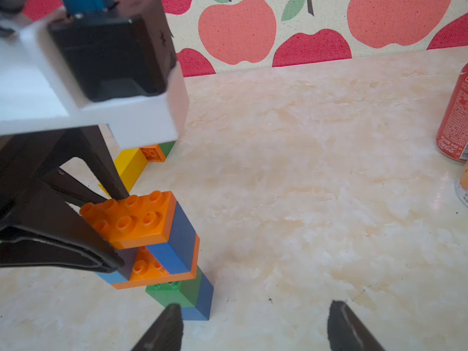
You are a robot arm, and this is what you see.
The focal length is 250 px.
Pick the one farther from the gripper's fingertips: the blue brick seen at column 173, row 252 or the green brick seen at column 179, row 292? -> The green brick
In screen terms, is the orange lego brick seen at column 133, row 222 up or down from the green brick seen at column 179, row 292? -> Up
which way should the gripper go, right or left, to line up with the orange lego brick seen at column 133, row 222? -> Left
